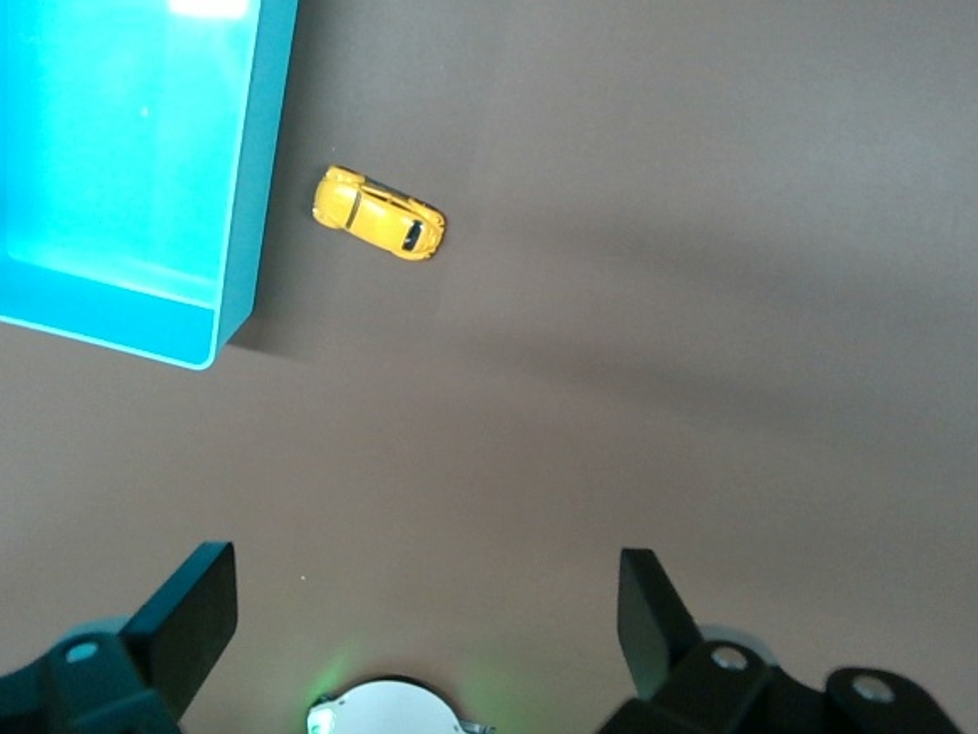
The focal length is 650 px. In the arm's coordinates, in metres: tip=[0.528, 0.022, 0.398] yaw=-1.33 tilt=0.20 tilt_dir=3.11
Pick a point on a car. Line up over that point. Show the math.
Car: at (395, 222)
Where the gripper would land: (483, 281)
Gap right in the image ≈ -0.065 m
Gap up in the image ≈ 0.054 m
Image right, in the arm's axes = (cos(yaw), sin(yaw)) = (cos(-1.33), sin(-1.33)) = (0.238, -0.971)
Image up, in the arm's axes = (-sin(yaw), cos(yaw)) = (0.971, 0.238)
Move = gap right × image right + gap up × image up = -0.065 × (0.238, -0.971) + 0.054 × (0.971, 0.238) = (0.037, 0.076) m
Goal = tip + move = (0.528, 0.022) + (0.037, 0.076) = (0.565, 0.098) m
Distance to move = √(0.037² + 0.076²) = 0.085 m
Lined up before the move (within 0.02 m)? 0.085 ≥ 0.02, so no
